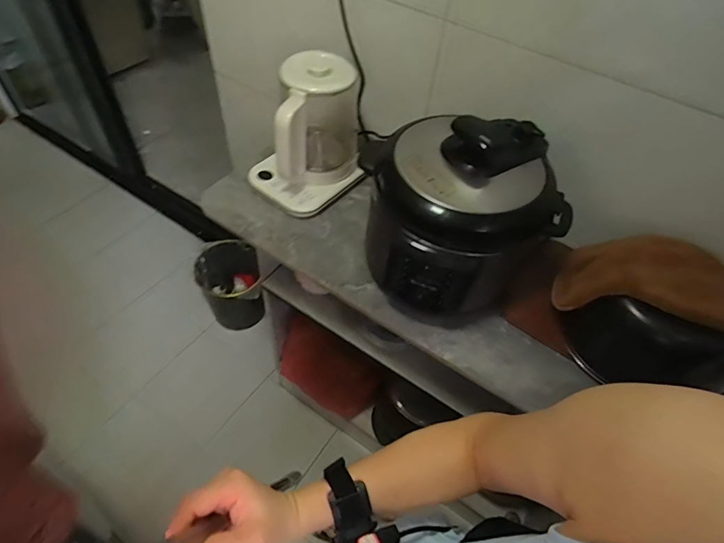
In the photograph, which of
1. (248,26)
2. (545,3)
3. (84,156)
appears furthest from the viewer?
(84,156)

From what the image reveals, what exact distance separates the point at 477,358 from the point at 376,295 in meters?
0.195

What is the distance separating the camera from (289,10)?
2.968 feet

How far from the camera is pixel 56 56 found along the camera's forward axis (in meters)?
1.640

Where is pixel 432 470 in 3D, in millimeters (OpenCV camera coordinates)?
(67, 189, 424)

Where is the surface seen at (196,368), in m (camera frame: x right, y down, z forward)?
(-0.583, 0.343, 1.570)

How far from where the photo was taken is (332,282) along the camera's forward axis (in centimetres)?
79.8

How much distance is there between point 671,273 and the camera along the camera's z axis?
25.22 inches

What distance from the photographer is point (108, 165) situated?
201.1 cm

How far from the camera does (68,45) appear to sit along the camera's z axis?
153.6 centimetres

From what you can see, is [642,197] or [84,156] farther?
[84,156]

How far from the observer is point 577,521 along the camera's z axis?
9.01 inches

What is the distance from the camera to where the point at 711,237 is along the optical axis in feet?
2.378

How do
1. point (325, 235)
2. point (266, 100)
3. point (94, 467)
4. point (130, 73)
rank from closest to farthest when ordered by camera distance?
1. point (325, 235)
2. point (266, 100)
3. point (94, 467)
4. point (130, 73)

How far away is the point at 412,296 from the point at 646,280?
0.330 meters

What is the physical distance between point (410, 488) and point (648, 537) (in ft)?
0.863

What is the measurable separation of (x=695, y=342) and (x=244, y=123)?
1115 mm

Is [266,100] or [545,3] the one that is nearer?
[545,3]

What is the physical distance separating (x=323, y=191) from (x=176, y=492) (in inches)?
43.81

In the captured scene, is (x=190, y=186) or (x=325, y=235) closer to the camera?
(x=325, y=235)

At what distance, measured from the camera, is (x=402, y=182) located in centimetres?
61.0

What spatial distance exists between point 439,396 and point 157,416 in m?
1.056

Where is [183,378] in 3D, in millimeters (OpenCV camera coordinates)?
(-623, 374, 1555)
